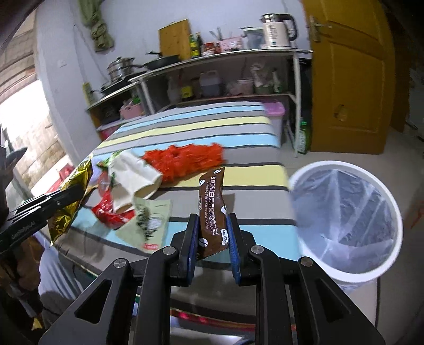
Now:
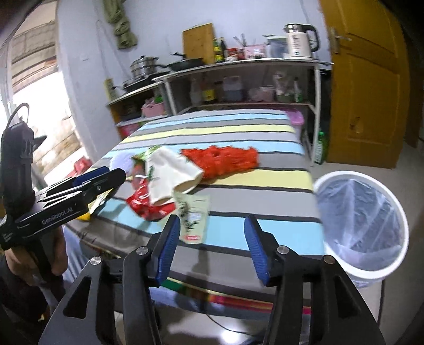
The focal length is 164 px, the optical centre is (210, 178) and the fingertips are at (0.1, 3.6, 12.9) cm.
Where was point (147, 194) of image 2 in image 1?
[112, 202]
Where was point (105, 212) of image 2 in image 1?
[77, 222]
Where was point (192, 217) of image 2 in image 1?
[152, 223]
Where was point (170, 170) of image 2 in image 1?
[131, 175]
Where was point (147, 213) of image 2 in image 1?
[110, 222]
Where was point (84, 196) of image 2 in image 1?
[43, 212]
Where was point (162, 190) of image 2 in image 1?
[123, 197]
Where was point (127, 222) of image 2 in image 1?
[94, 231]
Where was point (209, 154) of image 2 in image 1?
[168, 154]
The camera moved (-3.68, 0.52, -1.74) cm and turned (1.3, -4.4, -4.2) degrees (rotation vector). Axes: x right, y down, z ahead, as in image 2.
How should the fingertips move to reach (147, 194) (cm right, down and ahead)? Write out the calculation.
Same point in image 1: (112, 202)
Lens distortion: too large to triangulate
Depth by eye ≈ 23.7 cm
Right of the camera ≈ -9.7 cm
Down from the camera ≈ 2.5 cm
Offset = (right, down, depth) − fingertips = (-9.7, 2.5, 23.7) − (0.1, 3.6, 12.9) = (-9.8, -1.1, 10.8) cm
If I closed now, would that point be between the fingertips? no
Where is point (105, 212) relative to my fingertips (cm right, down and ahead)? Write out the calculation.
Same point in image 1: (77, 222)
Lens distortion: too large to triangulate
Depth by eye ≈ 23.9 cm
Right of the camera ≈ -18.4 cm
Down from the camera ≈ 6.0 cm
Offset = (right, down, depth) − fingertips = (-18.4, 6.0, 23.9) − (0.1, 3.6, 12.9) = (-18.5, 2.4, 11.0) cm
If I closed now, would that point be between the fingertips? no
